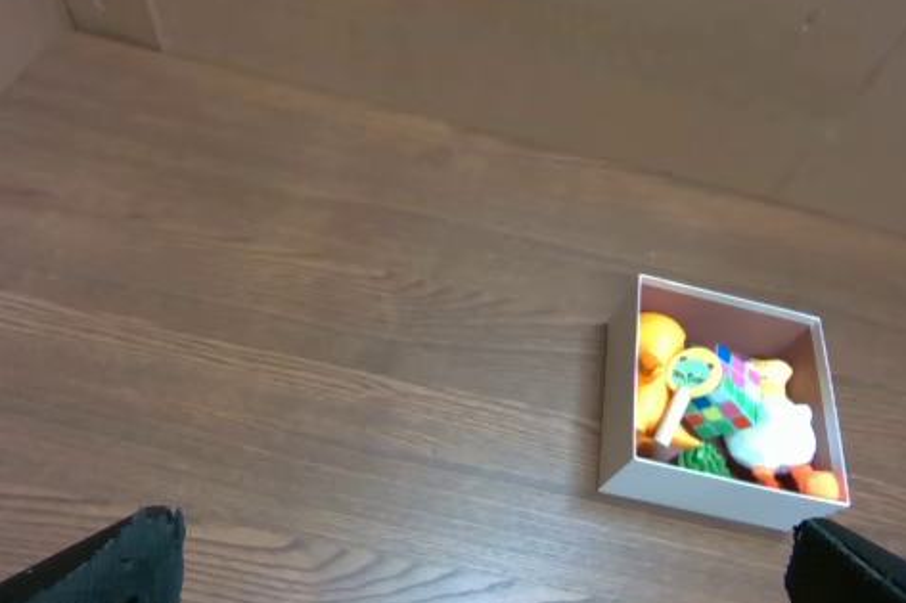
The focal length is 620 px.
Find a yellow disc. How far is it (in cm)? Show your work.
Location: (694, 366)
Endpoints: (668, 385), (719, 360)
Apparent span = √((719 − 668)² + (385 − 360)²) = 57 px
Real span ≈ 5.2 cm
Distance = focal length × real span ÷ apparent span = 620 × 5.2 ÷ 57 = 56.6 cm
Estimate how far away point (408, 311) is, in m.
0.64
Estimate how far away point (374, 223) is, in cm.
69.1
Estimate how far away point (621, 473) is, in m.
0.53
